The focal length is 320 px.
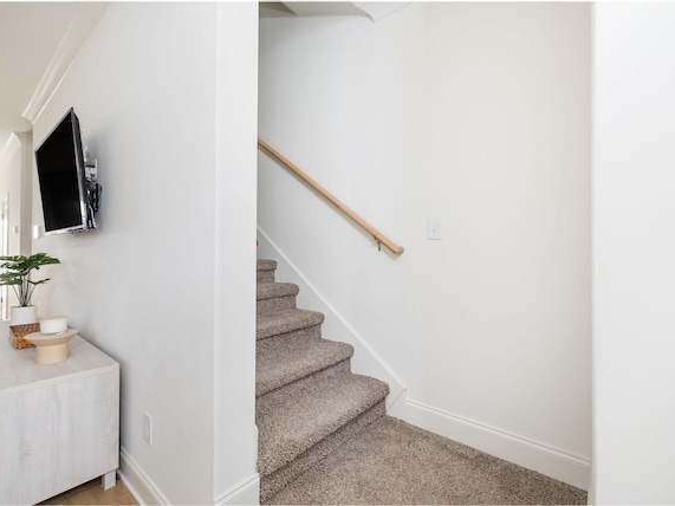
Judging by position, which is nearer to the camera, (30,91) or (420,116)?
(420,116)

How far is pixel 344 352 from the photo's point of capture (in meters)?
1.96

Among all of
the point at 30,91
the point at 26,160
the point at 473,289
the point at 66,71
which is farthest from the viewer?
the point at 26,160

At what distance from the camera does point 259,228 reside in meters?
2.62

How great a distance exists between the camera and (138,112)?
1.40 metres

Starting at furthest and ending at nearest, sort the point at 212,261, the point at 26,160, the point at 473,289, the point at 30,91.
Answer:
1. the point at 26,160
2. the point at 30,91
3. the point at 473,289
4. the point at 212,261

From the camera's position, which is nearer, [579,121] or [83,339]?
[579,121]

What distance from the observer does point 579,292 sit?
4.51 ft

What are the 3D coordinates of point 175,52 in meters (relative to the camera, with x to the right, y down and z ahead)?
(-0.61, -0.76, 1.20)

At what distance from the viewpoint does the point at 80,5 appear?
1724 millimetres

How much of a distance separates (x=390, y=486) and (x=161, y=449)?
93 cm

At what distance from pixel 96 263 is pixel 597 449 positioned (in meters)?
2.23

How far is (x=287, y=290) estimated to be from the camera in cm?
223

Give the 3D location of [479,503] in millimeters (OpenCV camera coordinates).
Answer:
(549, 972, 1273)

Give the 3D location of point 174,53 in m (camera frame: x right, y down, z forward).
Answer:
(-0.62, -0.75, 1.20)

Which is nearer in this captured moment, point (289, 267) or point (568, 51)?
point (568, 51)

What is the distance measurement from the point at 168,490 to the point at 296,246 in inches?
60.5

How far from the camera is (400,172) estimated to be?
1892 mm

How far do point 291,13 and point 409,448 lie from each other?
2.87 m

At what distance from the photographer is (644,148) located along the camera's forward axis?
0.71 metres

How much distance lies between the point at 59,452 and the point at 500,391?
75.7 inches

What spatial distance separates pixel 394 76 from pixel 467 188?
2.66 feet

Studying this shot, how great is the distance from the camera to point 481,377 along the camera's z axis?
5.35 feet
